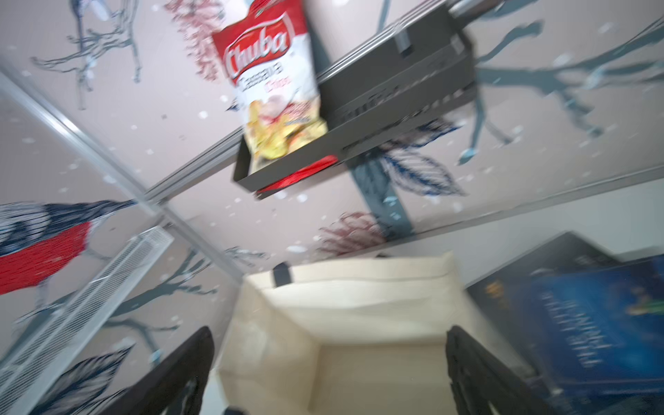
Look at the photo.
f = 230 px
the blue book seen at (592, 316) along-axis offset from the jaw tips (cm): 15.5
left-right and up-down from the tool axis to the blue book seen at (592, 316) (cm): 34.8 to the right / 17.5 down
